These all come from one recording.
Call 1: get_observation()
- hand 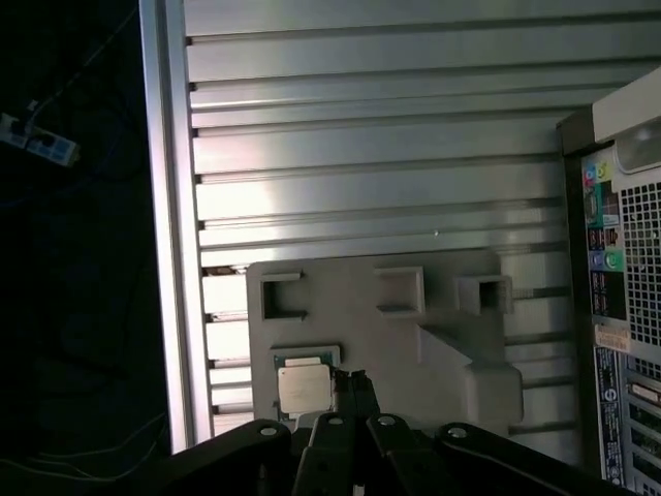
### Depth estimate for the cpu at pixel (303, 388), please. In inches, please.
approx. 12.8 in

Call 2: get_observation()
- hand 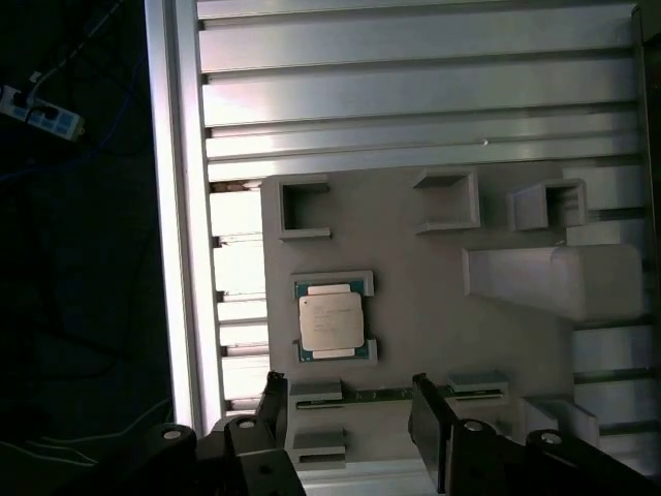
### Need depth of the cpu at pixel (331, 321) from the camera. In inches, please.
approx. 10.7 in

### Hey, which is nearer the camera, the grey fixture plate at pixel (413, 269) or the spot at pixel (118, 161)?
the grey fixture plate at pixel (413, 269)

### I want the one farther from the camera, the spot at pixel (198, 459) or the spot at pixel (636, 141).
the spot at pixel (636, 141)

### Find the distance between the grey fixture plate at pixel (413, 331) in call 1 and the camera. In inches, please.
approx. 13.5 in

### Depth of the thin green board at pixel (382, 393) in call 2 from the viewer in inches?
approx. 11.0 in

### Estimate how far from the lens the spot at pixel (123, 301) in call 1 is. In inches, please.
approx. 44.9 in

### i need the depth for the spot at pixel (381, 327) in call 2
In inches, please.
approx. 11.3 in

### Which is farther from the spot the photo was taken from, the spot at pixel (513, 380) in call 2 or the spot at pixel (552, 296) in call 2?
the spot at pixel (513, 380) in call 2

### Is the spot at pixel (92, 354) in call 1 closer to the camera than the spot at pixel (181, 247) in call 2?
no

